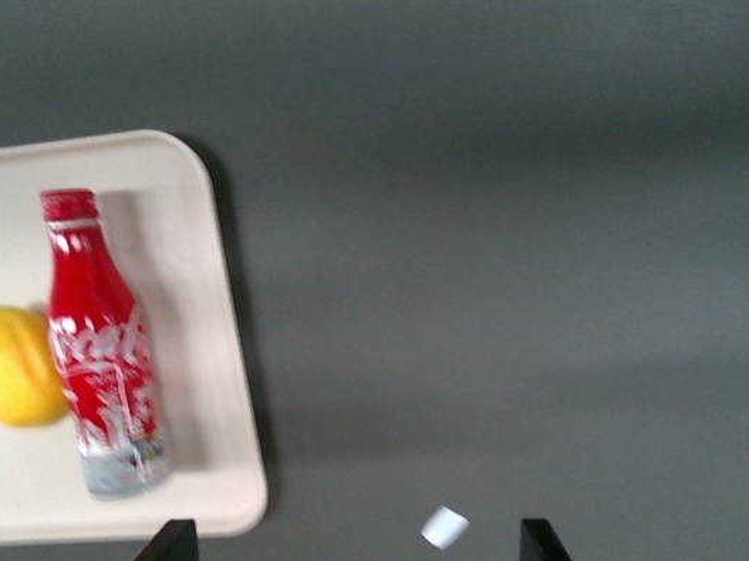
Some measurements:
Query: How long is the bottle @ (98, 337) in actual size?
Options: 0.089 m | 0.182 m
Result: 0.182 m
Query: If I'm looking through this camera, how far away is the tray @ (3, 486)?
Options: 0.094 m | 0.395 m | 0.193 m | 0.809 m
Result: 0.395 m
